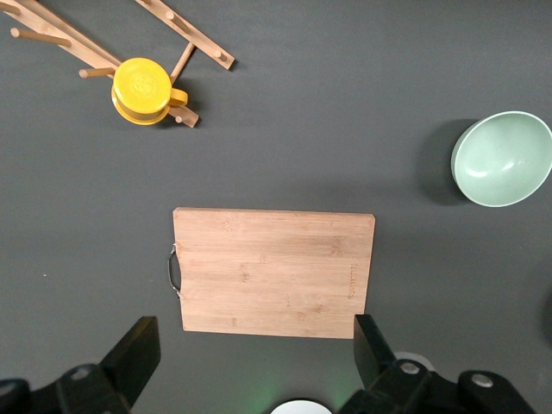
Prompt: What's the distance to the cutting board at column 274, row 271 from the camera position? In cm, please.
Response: 57.4 cm

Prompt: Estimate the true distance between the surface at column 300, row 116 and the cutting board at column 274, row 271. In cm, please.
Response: 25.8 cm

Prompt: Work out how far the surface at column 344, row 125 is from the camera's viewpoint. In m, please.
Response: 0.509 m

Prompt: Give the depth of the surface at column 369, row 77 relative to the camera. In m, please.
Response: 0.486 m

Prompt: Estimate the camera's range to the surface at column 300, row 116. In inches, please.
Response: 20.0 in

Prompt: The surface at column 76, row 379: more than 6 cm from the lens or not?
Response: yes

